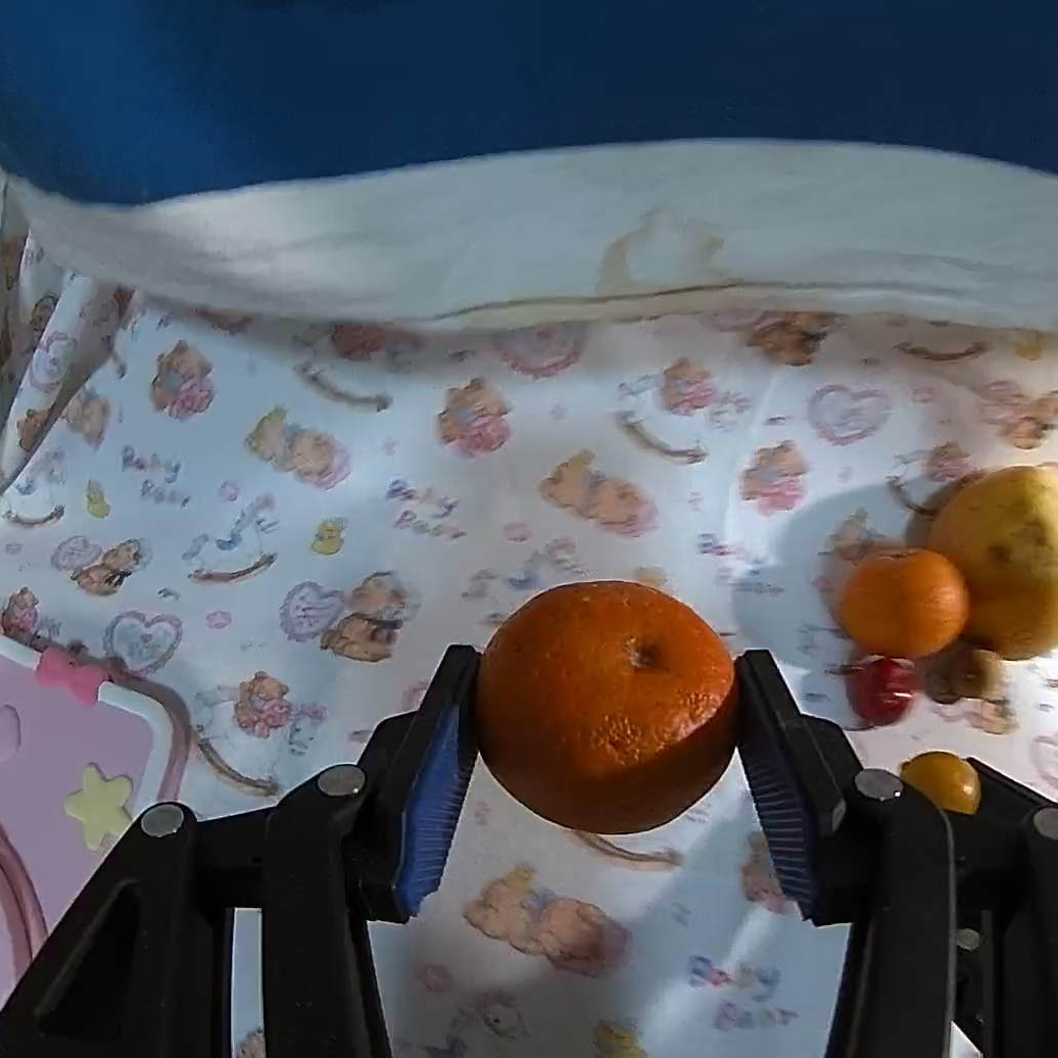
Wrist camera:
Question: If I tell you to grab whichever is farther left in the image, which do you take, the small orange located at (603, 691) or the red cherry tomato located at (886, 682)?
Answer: the small orange

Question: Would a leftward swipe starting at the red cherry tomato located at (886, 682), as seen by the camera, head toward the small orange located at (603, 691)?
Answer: yes

